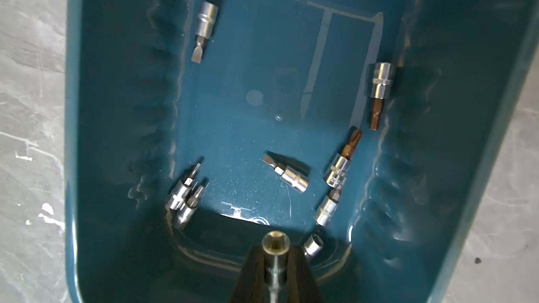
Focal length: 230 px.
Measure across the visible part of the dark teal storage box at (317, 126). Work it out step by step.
True span ~ 16.9 cm
Edges: (65, 126), (506, 126)
Span in the image = 506 - 65 = 441 px
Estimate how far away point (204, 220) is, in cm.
16.6
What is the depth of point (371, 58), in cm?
14.0
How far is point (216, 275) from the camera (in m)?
0.161
